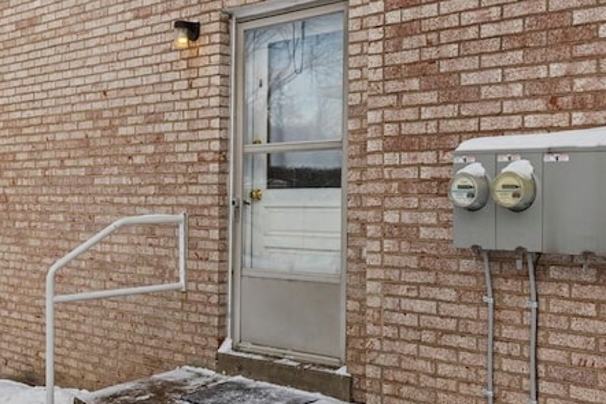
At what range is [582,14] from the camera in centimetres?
272

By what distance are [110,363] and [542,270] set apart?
10.8ft

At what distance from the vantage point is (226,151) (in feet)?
14.6

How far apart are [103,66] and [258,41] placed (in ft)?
4.16

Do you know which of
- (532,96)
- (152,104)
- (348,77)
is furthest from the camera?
(152,104)

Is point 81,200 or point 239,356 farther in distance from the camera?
point 81,200

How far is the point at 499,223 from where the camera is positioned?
2.79 metres

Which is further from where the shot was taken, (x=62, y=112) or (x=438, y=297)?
(x=62, y=112)

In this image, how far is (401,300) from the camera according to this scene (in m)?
3.22

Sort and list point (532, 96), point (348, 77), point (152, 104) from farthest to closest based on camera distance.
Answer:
point (152, 104) > point (348, 77) > point (532, 96)

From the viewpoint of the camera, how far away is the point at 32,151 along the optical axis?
5660mm

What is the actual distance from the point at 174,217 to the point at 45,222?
1.53m

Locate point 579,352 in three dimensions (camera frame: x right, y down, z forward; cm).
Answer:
(104, 57, 269)

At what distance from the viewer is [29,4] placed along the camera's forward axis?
18.6ft

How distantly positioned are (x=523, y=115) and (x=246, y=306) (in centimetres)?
223

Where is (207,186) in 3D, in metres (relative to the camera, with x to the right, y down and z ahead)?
(-0.59, -0.09, 4.48)

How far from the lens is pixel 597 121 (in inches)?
105

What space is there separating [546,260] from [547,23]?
927mm

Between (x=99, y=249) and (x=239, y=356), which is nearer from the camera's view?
(x=239, y=356)

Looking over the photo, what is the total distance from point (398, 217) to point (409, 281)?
0.29 metres

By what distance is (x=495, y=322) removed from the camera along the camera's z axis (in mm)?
2899

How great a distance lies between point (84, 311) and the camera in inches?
206

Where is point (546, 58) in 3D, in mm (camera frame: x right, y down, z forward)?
(950, -562, 2798)
